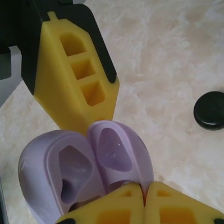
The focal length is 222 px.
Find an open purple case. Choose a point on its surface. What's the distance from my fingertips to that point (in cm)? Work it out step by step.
Where the fingertips would meet: at (146, 194), depth: about 9.3 cm
Open purple case: at (60, 176), depth: about 7.8 cm
Forward = object depth - fingertip depth = 7.8 - 9.3 = -1.5 cm
Right of the fingertips: about -3.0 cm
Down from the fingertips: about -1.2 cm
Total distance = sqrt(forward^2 + right^2 + down^2) = sqrt((-1.5)^2 + (-3.0)^2 + (-1.2)^2) = 3.6 cm
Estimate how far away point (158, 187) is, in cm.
8.5
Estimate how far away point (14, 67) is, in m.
0.64
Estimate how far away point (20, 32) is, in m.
0.11
